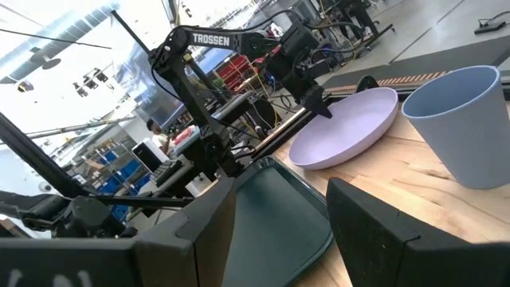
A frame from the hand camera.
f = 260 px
Give me the side offset to the cup, measured from the fingertips.
Answer: 6.4 inches right
In the direction the gripper is pointing, how far off is the cup?
Answer: 5.0 inches
Up or down, and how much, to bring the fingers in line with the cup in the wrist camera picture?
Answer: 0.2 inches up
